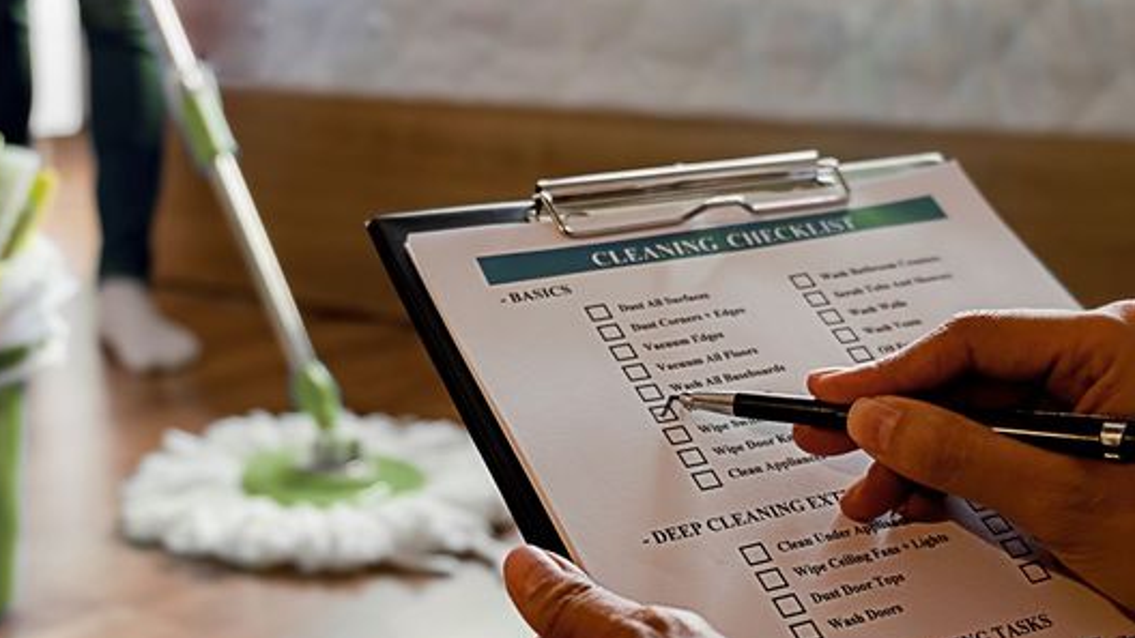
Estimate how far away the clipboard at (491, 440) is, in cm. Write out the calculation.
Endpoints: (937, 153), (551, 549)
Physical span ~ 22.7 cm
Span in the image = sqrt((937 - 551)**2 + (549 - 153)**2) = 553 px
Focal length ~ 1470 px
Distance = focal length * physical span / span in the image = 1470 * 22.7 / 553 = 60.3 cm
